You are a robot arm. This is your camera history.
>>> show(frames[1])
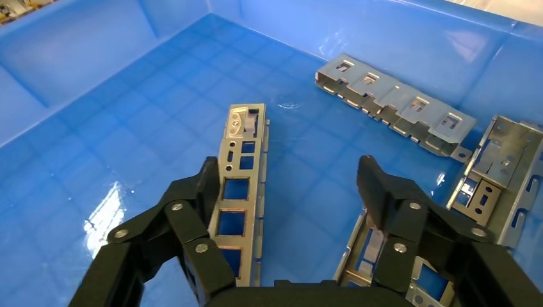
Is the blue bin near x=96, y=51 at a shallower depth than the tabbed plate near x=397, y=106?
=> no
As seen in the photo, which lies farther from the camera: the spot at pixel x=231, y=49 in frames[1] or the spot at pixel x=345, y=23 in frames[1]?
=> the spot at pixel x=231, y=49 in frames[1]
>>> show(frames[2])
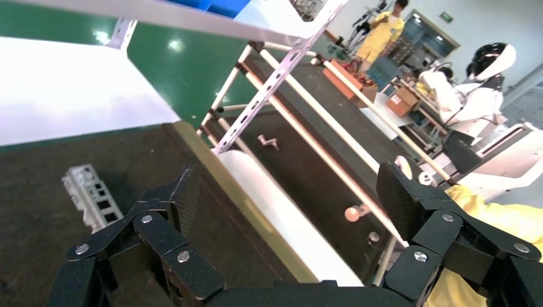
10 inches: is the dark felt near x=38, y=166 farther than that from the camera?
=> yes
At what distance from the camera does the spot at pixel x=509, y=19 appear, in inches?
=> about 163.0 inches
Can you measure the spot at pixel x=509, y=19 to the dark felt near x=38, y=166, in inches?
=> about 227.7 inches
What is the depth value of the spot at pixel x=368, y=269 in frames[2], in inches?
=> about 51.9 inches
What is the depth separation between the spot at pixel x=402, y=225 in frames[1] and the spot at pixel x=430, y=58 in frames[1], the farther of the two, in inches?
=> about 3.7 inches
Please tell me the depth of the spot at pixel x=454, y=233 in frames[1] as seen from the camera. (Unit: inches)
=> about 3.9 inches
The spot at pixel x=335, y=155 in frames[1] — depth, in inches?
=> about 7.8 inches
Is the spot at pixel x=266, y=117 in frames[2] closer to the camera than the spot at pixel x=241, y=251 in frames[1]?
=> no
